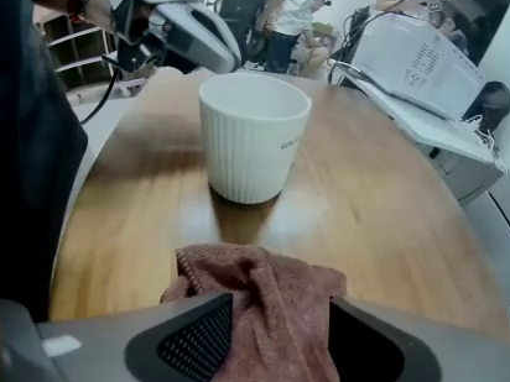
In the real world, how wide is the white mug?
Answer: Around 8.2 centimeters.
How much distance separates the camera from the white mug?
Answer: Around 14.3 centimeters.
